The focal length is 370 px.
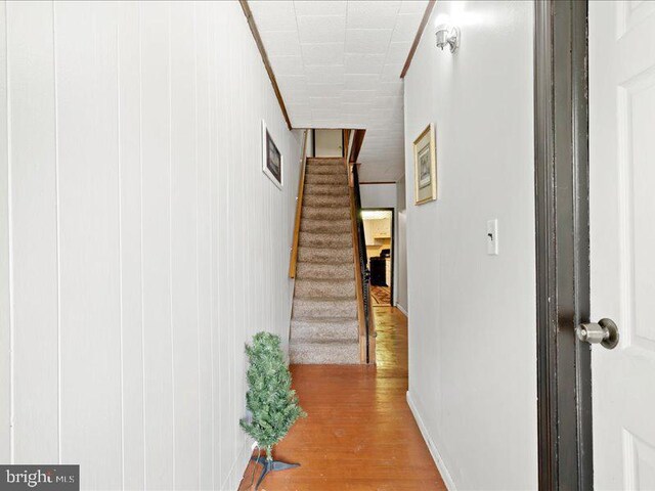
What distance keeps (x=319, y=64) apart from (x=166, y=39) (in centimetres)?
173

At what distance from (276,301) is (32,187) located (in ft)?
8.63

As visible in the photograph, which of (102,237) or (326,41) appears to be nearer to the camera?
(102,237)

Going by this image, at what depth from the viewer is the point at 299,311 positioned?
423 cm

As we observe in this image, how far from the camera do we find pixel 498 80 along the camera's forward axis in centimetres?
130

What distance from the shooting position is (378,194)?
765 cm

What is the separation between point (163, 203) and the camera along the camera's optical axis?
1.09 m

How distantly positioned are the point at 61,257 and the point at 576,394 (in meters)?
1.28

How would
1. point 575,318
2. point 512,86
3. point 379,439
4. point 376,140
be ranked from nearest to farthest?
point 575,318 < point 512,86 < point 379,439 < point 376,140

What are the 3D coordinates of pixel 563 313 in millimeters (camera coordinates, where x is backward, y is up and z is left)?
(-1001, -185, -641)

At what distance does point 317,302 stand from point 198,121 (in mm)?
3154

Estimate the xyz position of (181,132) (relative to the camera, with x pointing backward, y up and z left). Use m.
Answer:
(-1.22, 0.38, 0.48)

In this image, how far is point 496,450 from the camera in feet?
4.33

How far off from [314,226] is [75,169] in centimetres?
452

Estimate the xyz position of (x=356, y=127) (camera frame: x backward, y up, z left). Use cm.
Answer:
(-402, 129, -32)

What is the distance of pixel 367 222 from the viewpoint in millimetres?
12672

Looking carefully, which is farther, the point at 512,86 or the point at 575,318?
the point at 512,86

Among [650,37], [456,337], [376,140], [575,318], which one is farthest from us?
[376,140]

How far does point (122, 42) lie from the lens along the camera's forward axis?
88 centimetres

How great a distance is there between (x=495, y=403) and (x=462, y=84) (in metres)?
1.32

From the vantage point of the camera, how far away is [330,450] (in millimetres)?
2137

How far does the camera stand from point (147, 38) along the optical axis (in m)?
1.01
